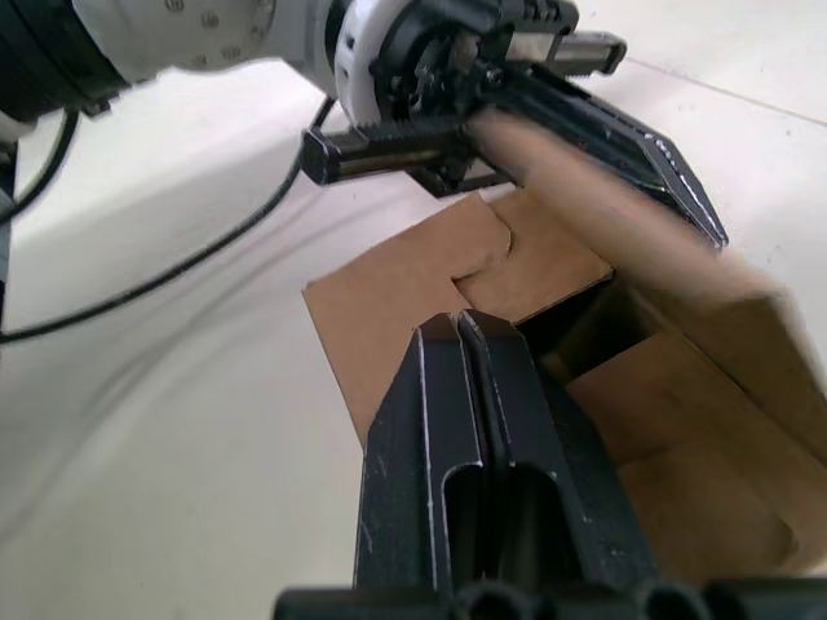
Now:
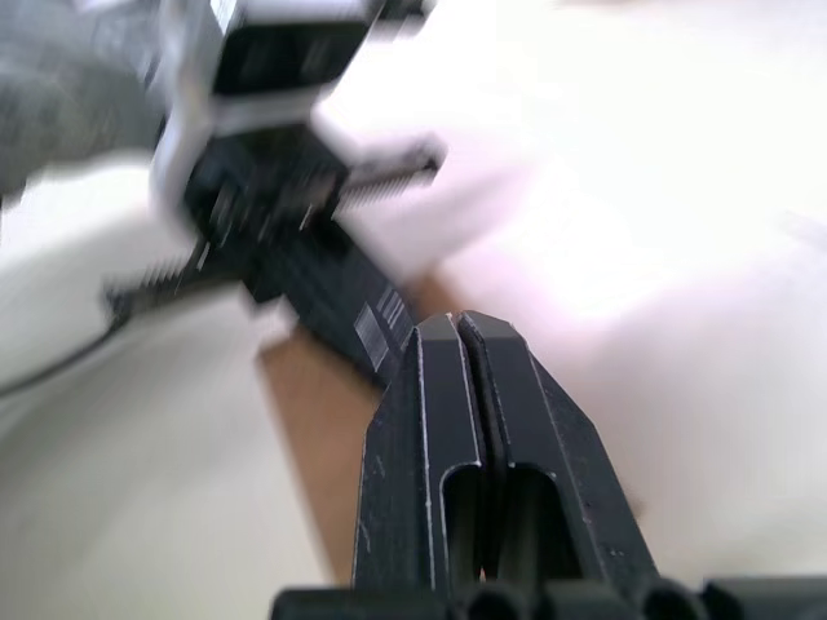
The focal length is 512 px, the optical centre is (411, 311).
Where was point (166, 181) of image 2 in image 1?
moved
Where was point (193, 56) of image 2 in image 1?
out of view
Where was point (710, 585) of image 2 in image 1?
on the gripper
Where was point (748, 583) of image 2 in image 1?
on the gripper
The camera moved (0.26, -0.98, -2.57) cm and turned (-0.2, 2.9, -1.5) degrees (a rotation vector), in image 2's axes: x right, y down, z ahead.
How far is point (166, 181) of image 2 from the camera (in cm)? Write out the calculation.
Same point in image 1: it moved, so can't triangulate
Depth ≈ 15.8 cm
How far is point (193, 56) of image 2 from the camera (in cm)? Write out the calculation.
Same point in image 1: out of view, so can't triangulate
Depth ≈ 13.1 cm
